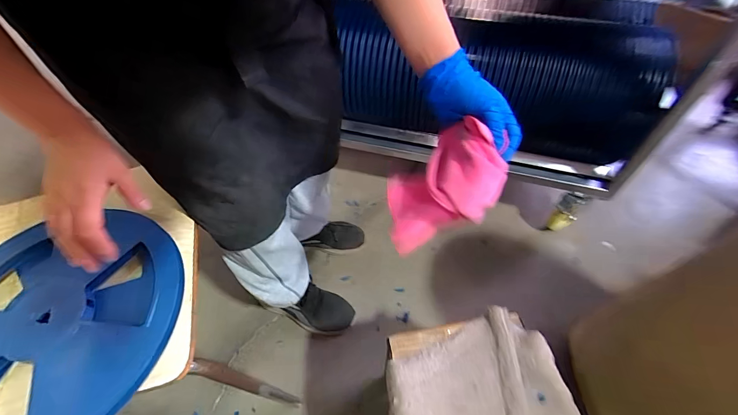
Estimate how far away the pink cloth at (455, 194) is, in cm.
43.5
